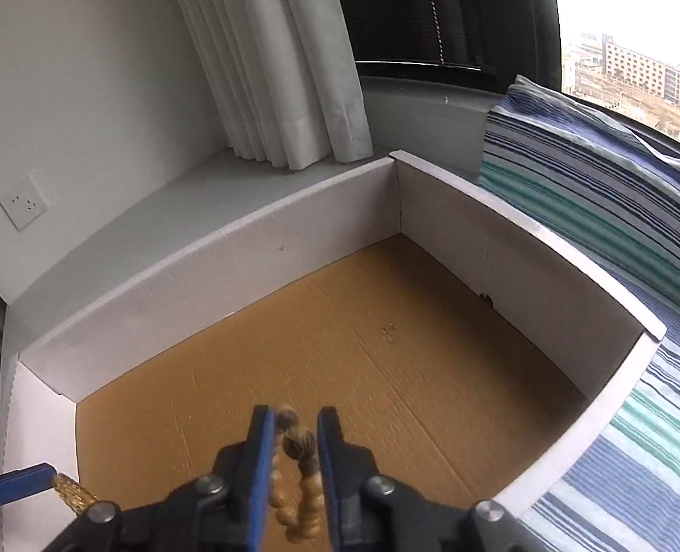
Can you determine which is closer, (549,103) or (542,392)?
(542,392)

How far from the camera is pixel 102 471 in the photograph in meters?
0.245

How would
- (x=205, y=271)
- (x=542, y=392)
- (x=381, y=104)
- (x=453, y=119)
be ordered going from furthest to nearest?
(x=381, y=104), (x=453, y=119), (x=205, y=271), (x=542, y=392)

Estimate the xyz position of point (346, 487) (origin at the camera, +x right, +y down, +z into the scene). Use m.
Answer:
(0.003, 0.051, 0.075)

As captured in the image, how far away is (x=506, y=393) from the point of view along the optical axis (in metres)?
0.256

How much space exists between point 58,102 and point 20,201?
22.9 centimetres

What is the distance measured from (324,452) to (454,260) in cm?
29.3

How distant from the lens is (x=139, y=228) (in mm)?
613

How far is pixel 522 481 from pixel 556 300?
17.2 centimetres

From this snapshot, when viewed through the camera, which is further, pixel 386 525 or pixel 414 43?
pixel 414 43

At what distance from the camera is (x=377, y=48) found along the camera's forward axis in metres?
0.638

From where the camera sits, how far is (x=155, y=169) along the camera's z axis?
72.0cm

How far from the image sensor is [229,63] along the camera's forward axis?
1.820 feet

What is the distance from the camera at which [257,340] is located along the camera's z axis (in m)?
0.339

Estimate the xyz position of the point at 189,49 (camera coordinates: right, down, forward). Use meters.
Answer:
(-0.315, -0.531, 0.635)

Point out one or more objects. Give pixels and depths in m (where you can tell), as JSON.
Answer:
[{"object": "beads", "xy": [295, 488]}, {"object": "box", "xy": [240, 233], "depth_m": 0.329}, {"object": "white curtain", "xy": [274, 37], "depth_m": 0.466}]

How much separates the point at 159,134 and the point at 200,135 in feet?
0.336

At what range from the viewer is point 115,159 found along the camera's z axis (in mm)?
645
